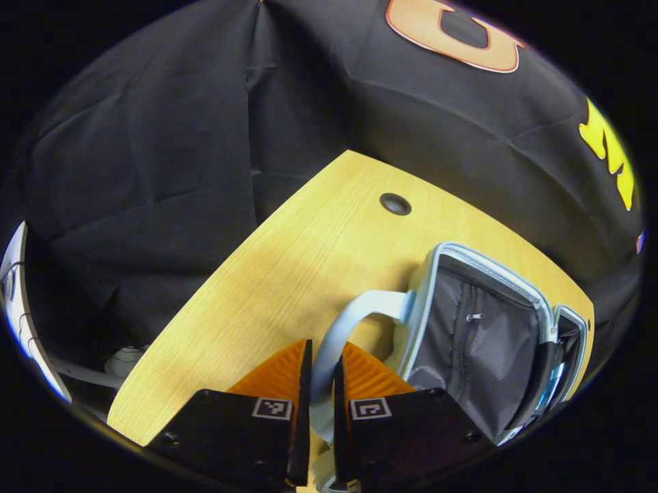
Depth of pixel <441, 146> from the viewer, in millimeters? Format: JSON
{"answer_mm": 327}
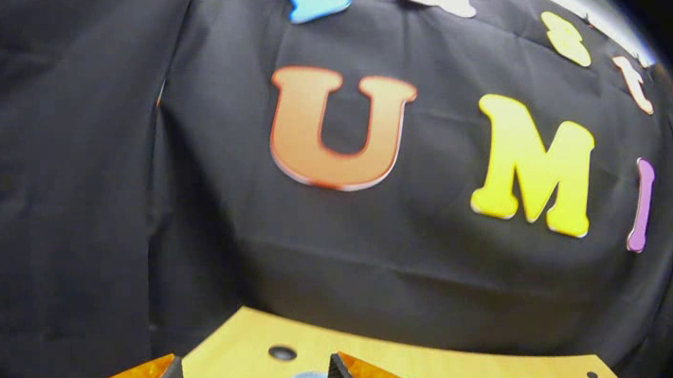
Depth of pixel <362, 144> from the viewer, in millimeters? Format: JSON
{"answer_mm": 594}
